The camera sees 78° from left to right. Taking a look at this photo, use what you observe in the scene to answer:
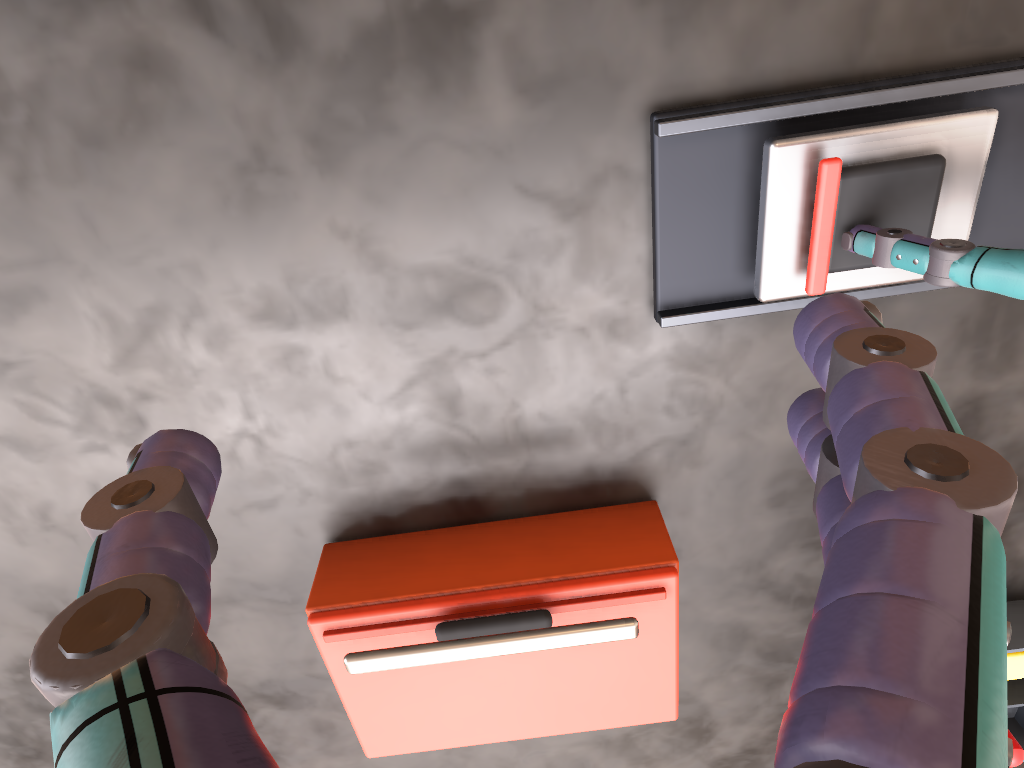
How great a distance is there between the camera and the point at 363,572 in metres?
0.353

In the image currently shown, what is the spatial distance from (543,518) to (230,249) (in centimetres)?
21.9

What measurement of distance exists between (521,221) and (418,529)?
0.634 ft

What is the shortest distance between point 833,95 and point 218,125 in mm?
250

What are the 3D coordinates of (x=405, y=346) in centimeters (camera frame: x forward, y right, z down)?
(31.5, -5.3, -1.9)

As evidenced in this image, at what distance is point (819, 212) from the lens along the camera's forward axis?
24.9 centimetres

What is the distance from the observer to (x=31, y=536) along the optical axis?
1.199ft

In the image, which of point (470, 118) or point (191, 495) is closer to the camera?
point (191, 495)

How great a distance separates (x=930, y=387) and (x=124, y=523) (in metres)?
0.091

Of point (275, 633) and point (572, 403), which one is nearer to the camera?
point (572, 403)

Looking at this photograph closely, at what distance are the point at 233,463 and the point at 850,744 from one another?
35.5cm

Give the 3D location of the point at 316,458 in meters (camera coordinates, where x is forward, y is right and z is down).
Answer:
(0.347, -0.107, 0.041)

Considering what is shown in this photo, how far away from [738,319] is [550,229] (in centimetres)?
10.7

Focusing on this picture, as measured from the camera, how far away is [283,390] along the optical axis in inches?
12.79

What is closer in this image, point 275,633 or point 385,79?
point 385,79

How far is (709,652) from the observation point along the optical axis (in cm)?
44.8

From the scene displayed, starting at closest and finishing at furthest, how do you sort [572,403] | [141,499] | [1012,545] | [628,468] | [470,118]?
[141,499]
[470,118]
[572,403]
[628,468]
[1012,545]

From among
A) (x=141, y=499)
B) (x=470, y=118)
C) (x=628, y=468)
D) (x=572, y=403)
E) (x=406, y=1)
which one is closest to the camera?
(x=141, y=499)

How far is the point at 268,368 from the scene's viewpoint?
0.318m

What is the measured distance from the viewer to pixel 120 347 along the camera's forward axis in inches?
12.14

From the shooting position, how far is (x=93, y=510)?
0.078 meters

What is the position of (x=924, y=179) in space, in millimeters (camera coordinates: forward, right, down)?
(249, 163, -81)

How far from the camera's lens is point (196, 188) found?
0.273m
